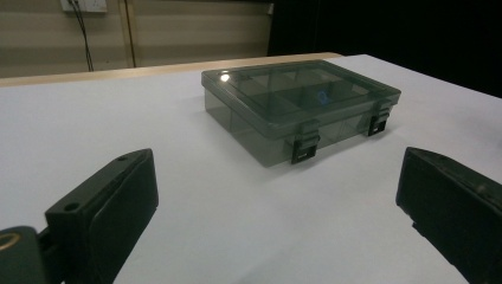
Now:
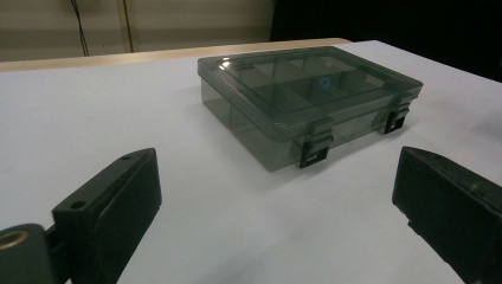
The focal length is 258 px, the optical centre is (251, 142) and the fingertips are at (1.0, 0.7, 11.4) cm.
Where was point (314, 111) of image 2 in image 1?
[303, 114]
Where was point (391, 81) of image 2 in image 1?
[373, 89]
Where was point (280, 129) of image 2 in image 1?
[273, 129]
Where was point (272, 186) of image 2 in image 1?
[268, 180]
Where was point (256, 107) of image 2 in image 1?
[253, 111]
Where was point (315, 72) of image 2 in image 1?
[306, 82]
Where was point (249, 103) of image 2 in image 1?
[247, 108]
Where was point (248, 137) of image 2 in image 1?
[246, 139]
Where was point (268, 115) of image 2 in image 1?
[263, 117]
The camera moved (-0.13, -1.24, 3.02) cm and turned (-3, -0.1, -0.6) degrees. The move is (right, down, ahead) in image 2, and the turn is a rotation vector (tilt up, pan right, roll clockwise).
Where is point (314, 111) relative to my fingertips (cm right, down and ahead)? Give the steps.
Same point in image 1: (303, 114)
Lens distortion: small, but there's too little parallax to triangulate reliably
Depth: about 19.1 cm
Right of the camera = (x - centre x) * depth / focal length = (314 - 251) * 19.1 / 258 = 4.7 cm
Down from the camera = (y - centre y) * depth / focal length = (111 - 142) * 19.1 / 258 = -2.3 cm
From the fingertips = (right, down, depth) - fingertips = (4.7, -2.3, 19.1) - (1.0, 0.7, 11.4) = (3.7, -3.0, 7.7) cm
Between the fingers? no
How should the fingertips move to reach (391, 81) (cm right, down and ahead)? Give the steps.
Same point in image 1: (373, 89)
Lens distortion: small
Corrected for the turn = (373, 89) rotated by (3, 0.1, 0.6) degrees = (376, 76)
Shift in x = 376 - 391 = -15 px
Pixels from centre = 376 - 251 = 125 px
Depth = (focal length * move right - pixels from centre * move ahead) / shift = (258 * (-0.13) - 125 * 3.02) / (-15) = (-33.54 - 377.5) / (-15) = -411.04 / (-15) = 27.4 cm
Right of the camera: about 15.0 cm
Down from the camera: about -6.6 cm
From the fingertips = (right, down, depth) - fingertips = (15.0, -6.6, 27.4) - (1.0, 0.7, 11.4) = (14.0, -7.3, 16.0) cm
Between the fingers? no
